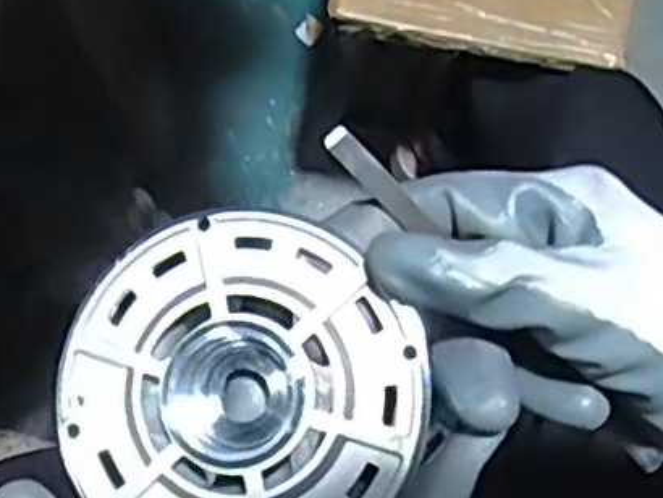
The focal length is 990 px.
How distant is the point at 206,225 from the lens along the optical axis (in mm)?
306

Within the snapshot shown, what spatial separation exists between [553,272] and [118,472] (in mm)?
142

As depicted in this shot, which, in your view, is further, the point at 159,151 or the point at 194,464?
the point at 159,151

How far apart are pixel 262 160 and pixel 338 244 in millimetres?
890

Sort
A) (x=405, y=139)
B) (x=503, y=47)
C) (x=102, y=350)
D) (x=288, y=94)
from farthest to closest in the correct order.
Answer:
1. (x=288, y=94)
2. (x=405, y=139)
3. (x=503, y=47)
4. (x=102, y=350)

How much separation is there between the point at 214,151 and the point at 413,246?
89.8cm

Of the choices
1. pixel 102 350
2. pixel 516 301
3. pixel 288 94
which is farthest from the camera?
pixel 288 94

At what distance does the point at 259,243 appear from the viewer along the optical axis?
304 millimetres

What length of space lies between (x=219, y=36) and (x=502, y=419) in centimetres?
97.3

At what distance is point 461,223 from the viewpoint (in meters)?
0.297

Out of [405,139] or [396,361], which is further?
[405,139]

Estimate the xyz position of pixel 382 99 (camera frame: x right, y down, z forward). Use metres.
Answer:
(0.052, -0.154, 1.029)

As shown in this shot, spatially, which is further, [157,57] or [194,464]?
[157,57]

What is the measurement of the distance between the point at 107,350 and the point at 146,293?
2.1 cm

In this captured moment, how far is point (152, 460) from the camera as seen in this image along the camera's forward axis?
0.961ft

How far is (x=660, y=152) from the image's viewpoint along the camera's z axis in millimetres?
609

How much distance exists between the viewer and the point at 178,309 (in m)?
0.301

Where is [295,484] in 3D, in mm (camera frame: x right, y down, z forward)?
(-11, 69, 287)

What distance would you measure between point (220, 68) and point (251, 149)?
10.3cm

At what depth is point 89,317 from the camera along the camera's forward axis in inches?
12.04

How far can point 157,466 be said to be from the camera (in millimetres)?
292

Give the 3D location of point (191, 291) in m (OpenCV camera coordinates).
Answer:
(-0.043, 0.013, 0.302)

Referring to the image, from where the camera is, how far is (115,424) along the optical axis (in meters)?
0.301
